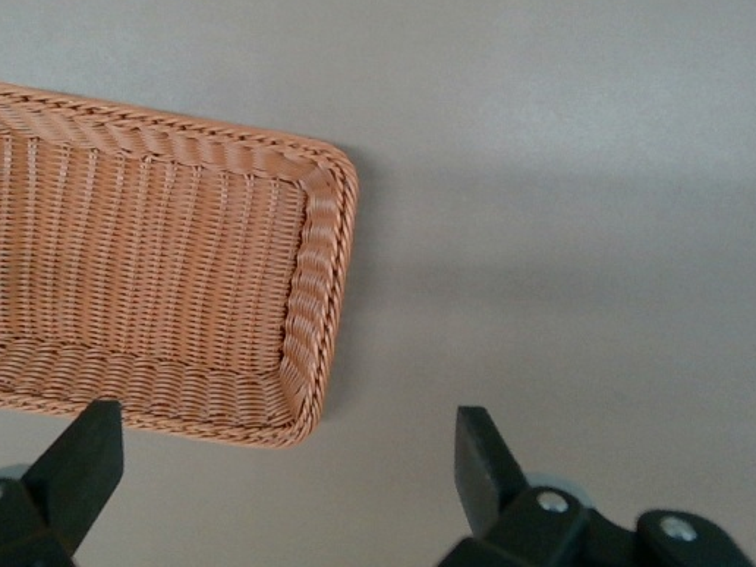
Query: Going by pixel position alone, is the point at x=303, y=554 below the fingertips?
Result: Yes
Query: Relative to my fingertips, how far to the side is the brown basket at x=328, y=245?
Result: Right 0.012 m
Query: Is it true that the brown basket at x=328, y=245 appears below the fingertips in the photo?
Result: No
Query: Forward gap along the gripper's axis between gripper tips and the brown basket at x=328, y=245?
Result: 0.280 m
